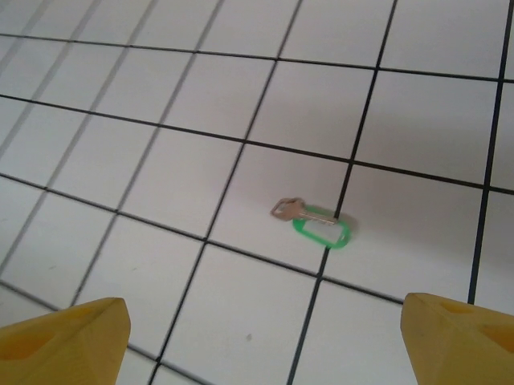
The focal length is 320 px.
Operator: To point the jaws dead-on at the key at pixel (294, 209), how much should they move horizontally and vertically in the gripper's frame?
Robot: 1.1 inches to the right, then 2.1 inches down.
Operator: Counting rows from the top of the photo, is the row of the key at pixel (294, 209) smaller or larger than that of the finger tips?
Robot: Smaller.
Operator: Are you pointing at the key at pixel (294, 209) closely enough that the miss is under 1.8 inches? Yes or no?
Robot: No.
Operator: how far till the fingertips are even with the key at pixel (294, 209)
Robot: Roughly 6.3 inches.
